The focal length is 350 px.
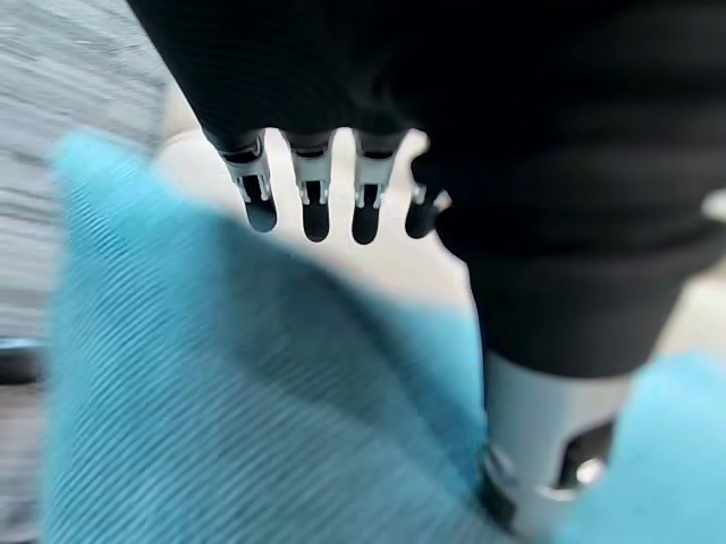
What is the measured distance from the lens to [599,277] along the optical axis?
0.051 m

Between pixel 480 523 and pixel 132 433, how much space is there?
8.1 centimetres

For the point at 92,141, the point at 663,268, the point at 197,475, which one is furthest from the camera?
the point at 92,141

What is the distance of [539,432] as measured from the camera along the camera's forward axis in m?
0.063

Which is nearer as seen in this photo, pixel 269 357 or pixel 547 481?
pixel 547 481

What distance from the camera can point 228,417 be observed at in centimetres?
8.4

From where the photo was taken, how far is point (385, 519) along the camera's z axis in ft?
0.249

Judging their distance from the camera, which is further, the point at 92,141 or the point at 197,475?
the point at 92,141

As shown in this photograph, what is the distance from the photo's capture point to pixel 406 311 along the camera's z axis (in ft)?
0.479

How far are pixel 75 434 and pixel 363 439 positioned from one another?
67 mm

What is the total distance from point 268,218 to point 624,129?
128 mm

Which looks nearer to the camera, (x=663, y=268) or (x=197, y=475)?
(x=663, y=268)

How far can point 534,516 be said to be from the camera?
0.257 feet

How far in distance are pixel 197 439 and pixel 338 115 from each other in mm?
78

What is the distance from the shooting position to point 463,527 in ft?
0.259

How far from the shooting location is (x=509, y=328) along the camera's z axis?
0.060 metres

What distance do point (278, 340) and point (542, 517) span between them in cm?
8.0

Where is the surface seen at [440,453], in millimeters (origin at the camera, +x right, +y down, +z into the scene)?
(17, 40, 89)

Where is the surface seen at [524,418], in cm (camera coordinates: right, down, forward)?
(2.7, 2.3, 6.3)

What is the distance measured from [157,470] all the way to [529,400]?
0.076 metres

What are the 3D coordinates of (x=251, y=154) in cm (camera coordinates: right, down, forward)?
(-3.7, -4.3, 11.1)

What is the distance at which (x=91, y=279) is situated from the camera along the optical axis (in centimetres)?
10.6

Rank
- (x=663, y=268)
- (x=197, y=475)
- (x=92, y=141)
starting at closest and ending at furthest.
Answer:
(x=663, y=268) < (x=197, y=475) < (x=92, y=141)
